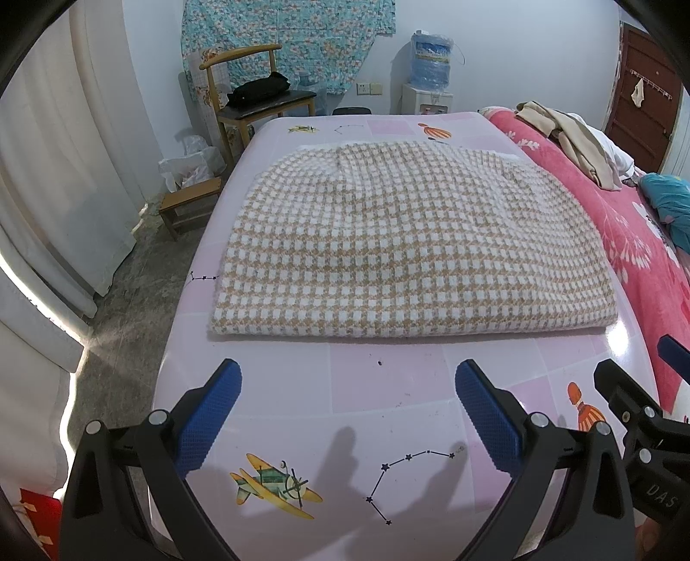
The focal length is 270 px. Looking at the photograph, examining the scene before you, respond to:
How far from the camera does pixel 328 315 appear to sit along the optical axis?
0.217 meters

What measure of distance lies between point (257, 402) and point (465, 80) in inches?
78.11

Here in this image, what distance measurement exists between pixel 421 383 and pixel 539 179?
1.138 ft

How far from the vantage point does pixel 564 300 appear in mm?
203

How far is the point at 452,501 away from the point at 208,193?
112.2cm

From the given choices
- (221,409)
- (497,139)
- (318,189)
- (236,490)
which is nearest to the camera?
(221,409)

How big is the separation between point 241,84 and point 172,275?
1287 millimetres

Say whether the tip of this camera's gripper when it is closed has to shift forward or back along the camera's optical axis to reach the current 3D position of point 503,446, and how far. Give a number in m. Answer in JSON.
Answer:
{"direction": "back", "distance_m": 0.069}

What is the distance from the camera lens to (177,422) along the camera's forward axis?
0.206ft

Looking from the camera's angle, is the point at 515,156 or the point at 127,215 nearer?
the point at 515,156

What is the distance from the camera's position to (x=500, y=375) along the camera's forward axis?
191mm

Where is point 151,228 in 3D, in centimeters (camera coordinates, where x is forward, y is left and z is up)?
(109.8, 100.4, 32.7)

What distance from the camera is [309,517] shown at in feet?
0.448

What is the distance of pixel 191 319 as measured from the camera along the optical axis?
23.9 centimetres

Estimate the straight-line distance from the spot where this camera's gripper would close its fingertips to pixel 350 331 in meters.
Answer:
0.084

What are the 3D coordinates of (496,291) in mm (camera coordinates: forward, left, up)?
(200, -129, -1)

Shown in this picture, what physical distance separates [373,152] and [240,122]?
0.864 metres

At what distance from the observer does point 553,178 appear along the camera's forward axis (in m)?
0.282

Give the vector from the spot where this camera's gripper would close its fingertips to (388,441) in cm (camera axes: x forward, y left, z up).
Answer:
(3.9, -3.2, -7.4)

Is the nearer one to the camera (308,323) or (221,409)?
(221,409)

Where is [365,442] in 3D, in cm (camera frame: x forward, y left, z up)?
(17.0, -1.5, -10.9)

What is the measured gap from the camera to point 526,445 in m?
0.054

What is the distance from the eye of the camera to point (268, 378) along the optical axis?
0.667 ft

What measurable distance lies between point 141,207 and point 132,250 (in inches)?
14.56

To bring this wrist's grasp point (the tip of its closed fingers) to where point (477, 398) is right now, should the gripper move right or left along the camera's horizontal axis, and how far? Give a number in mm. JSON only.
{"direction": "right", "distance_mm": 49}

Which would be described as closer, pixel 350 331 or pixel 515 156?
pixel 350 331

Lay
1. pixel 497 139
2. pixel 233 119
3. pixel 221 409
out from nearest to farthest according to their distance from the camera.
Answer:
pixel 221 409 → pixel 497 139 → pixel 233 119
